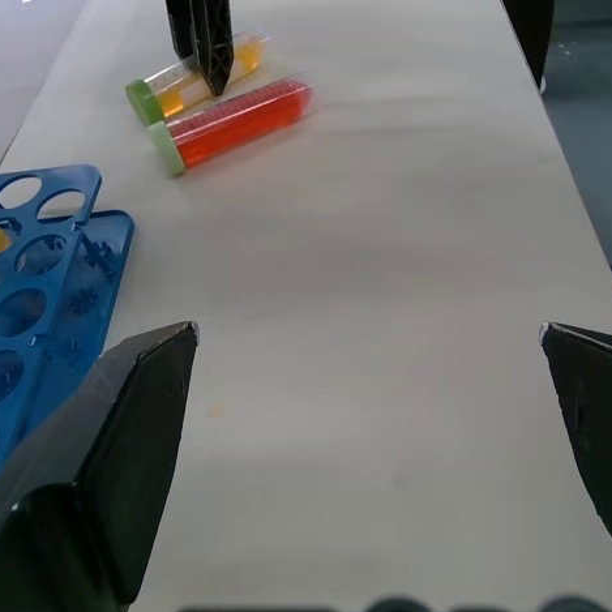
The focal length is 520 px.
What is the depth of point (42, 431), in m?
0.063
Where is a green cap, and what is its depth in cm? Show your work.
Pixel: (159, 133)
Edge pixels: (154, 123), (179, 172)
Apparent size = √((179 − 154)² + (172 − 123)²) = 55 px
Physical size ≈ 3.4 cm
Distance from the camera = focal length × physical size / apparent size = 520 × 3.4 / 55 = 32.1 cm
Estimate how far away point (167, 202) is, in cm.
32.8
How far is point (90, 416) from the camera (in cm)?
6.4
